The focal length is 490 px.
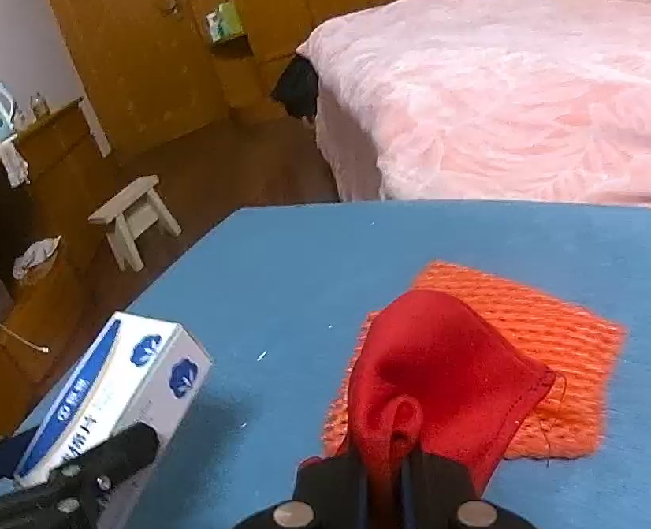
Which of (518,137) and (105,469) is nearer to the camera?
(105,469)

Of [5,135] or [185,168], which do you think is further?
[185,168]

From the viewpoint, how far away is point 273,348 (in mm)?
341

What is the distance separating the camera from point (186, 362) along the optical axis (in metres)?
0.20

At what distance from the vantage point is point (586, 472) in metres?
0.19

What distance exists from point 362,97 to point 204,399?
1.784 ft

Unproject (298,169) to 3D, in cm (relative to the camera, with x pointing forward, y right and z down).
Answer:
(213.9, -12.6, -42.7)

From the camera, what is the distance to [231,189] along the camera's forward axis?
217.0 cm

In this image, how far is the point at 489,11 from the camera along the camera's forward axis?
1.30 meters

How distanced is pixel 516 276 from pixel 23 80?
3.38 metres

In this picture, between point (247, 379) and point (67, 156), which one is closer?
point (247, 379)

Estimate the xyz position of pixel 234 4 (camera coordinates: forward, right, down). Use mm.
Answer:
(2651, -597, -1607)

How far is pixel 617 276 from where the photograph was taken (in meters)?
0.29

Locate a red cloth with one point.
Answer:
(444, 387)

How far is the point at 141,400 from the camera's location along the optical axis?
18.6 centimetres

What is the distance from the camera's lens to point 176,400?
0.20 metres

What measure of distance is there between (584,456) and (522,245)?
0.19 meters

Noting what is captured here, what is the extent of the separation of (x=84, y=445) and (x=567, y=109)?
597mm
